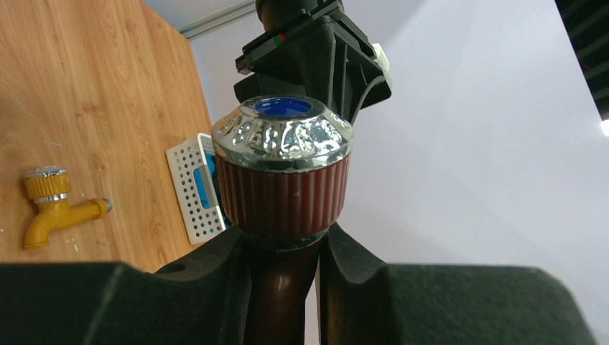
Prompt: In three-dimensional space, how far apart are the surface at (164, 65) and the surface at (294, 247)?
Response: Just about 29.6 inches.

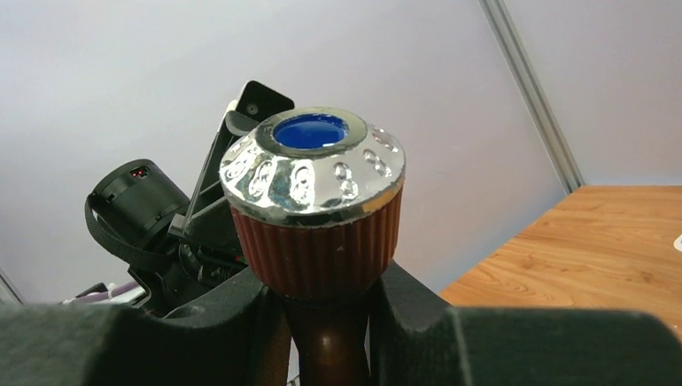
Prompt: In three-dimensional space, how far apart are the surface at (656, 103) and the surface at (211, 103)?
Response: Just about 29.7 inches.

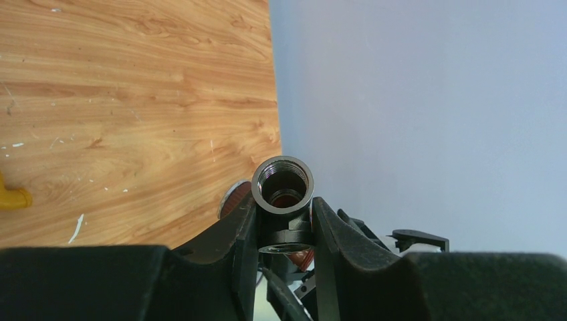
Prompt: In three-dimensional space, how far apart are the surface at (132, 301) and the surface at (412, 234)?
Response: Just about 24.9 inches.

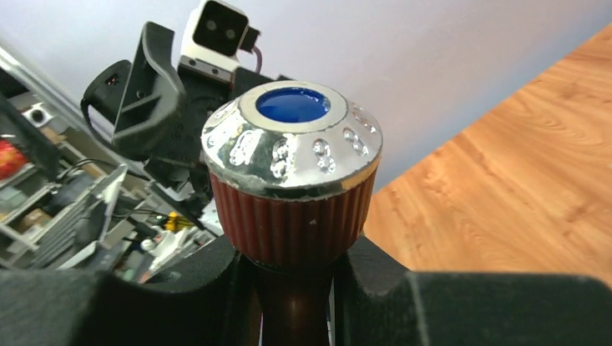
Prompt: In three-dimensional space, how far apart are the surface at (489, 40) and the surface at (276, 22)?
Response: Just about 16.2 inches.

